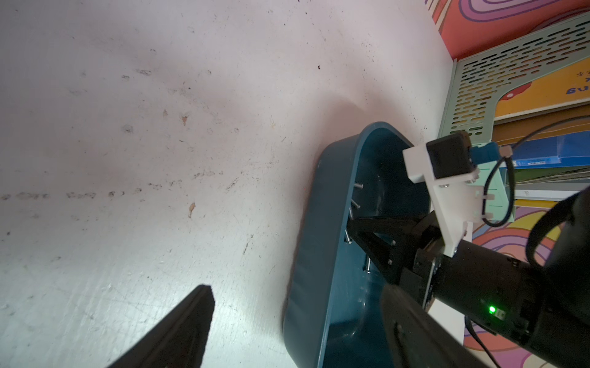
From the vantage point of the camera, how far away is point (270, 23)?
19.9cm

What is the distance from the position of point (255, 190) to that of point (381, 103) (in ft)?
0.80

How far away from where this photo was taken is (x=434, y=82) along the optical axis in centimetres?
43.9

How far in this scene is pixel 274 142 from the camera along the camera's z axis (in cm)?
20.1

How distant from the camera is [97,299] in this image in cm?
12.5

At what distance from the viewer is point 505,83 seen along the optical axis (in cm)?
40.4

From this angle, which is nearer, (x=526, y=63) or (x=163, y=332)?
(x=163, y=332)

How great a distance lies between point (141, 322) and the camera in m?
0.14

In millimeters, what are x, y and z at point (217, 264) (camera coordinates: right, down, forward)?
(-63, 64, 168)

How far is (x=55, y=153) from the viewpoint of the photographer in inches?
4.51

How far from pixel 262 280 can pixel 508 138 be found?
485 mm

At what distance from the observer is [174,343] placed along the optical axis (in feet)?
0.22

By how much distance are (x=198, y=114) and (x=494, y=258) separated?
0.27 metres

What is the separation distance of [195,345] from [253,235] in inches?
4.20

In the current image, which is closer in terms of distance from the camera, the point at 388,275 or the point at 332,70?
the point at 388,275

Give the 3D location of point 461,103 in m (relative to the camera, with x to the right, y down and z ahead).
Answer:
(0.364, -0.159, 0.449)

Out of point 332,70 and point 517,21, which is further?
point 517,21
